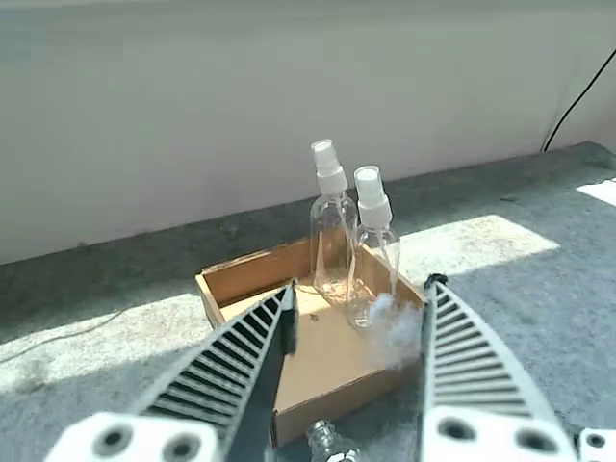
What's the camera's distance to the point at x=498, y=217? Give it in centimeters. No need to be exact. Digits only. 52
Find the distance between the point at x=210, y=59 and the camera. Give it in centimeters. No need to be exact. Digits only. 42
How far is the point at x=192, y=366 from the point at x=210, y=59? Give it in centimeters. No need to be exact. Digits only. 38
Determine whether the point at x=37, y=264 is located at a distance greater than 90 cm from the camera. nope
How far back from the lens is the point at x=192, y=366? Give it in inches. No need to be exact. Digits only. 4
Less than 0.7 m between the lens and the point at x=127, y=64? yep
